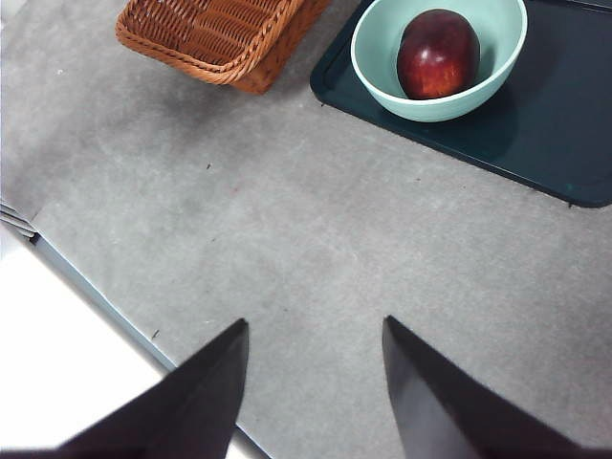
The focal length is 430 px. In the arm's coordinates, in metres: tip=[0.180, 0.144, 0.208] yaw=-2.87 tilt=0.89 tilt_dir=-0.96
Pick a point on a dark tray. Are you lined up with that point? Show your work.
Dark tray: pixel (545, 143)
Going straight down, the gripper lands at: (420, 393)
Offset right in the picture ≈ 0.105 m
Offset up in the picture ≈ 0.162 m
Picture right, in the arm's axes = (cos(yaw), sin(yaw)) = (cos(-2.87), sin(-2.87)) = (-0.963, -0.268)
Picture up, in the arm's axes = (-sin(yaw), cos(yaw)) = (0.268, -0.963)
Move = offset right × picture right + offset up × picture up = 0.105 × (-0.963, -0.268) + 0.162 × (0.268, -0.963) = (-0.058, -0.184) m
Target = tip + move = (0.180, 0.144) + (-0.058, -0.184) = (0.122, -0.040) m
Length of the move = √((-0.058)² + (-0.184)²) = 0.193 m
Lined up (within 0.02 m)? 0.193 ≥ 0.02, so no
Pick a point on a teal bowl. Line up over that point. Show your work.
Teal bowl: pixel (378, 72)
Going straight down, the gripper lands at: (420, 393)
Offset right in the picture ≈ -0.001 m
Offset up in the picture ≈ 0.230 m
Picture right, in the arm's axes = (cos(yaw), sin(yaw)) = (cos(-2.87), sin(-2.87)) = (-0.963, -0.268)
Picture up, in the arm's axes = (-sin(yaw), cos(yaw)) = (0.268, -0.963)
Move = offset right × picture right + offset up × picture up = -0.001 × (-0.963, -0.268) + 0.230 × (0.268, -0.963) = (0.063, -0.221) m
Target = tip + move = (0.180, 0.144) + (0.063, -0.221) = (0.243, -0.077) m
Length of the move = √(0.063² + (-0.221)²) = 0.230 m
Lined up to begin with (within 0.02 m)? 0.230 ≥ 0.02, so no
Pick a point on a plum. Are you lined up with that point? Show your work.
Plum: pixel (438, 54)
Going straight down, the gripper lands at: (420, 393)
Offset right in the picture ≈ 0.044 m
Offset up in the picture ≈ 0.211 m
Picture right, in the arm's axes = (cos(yaw), sin(yaw)) = (cos(-2.87), sin(-2.87)) = (-0.963, -0.268)
Picture up, in the arm's axes = (-sin(yaw), cos(yaw)) = (0.268, -0.963)
Move = offset right × picture right + offset up × picture up = 0.044 × (-0.963, -0.268) + 0.211 × (0.268, -0.963) = (0.014, -0.215) m
Target = tip + move = (0.180, 0.144) + (0.014, -0.215) = (0.194, -0.071) m
Length of the move = √(0.014² + (-0.215)²) = 0.215 m
Lined up (within 0.02 m)? 0.215 ≥ 0.02, so no
